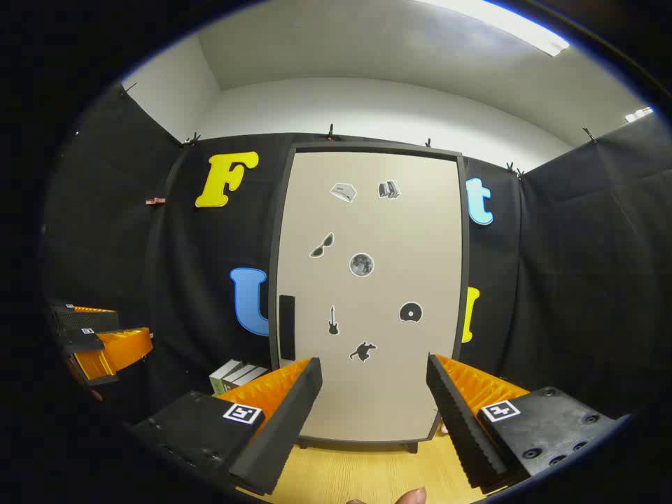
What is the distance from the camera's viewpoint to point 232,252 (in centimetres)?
87.5

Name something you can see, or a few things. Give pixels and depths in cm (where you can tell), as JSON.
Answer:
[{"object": "cabinet door", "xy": [369, 293], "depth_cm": 40.8}, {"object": "table", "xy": [369, 475]}]

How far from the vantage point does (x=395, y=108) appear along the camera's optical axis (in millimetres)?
1138

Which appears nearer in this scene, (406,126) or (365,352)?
(365,352)

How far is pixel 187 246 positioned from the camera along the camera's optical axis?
33.33 inches

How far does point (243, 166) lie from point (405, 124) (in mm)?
977

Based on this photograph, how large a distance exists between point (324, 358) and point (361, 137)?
1115 millimetres

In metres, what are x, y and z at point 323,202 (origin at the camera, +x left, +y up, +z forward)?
(0.028, 0.112, 0.443)

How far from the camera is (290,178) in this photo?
46.2cm

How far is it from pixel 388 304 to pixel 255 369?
1.462 ft

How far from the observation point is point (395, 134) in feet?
3.693

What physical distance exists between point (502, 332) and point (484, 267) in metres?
0.388

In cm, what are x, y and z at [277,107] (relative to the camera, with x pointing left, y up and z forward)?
(37.9, 94.1, 102.4)

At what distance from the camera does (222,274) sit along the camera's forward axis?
2.833 ft

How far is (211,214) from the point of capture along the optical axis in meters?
0.874

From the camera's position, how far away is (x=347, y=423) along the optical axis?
1.231 ft

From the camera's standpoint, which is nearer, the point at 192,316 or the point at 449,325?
the point at 449,325

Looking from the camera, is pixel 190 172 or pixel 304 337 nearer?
pixel 304 337
